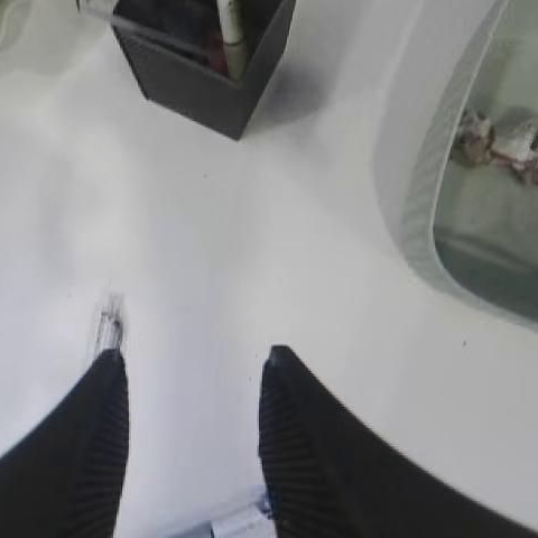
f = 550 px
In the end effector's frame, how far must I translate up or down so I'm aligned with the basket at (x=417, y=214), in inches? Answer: 1 down
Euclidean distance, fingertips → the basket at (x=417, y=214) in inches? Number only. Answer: 8
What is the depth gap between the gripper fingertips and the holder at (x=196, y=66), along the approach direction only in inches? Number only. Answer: 7
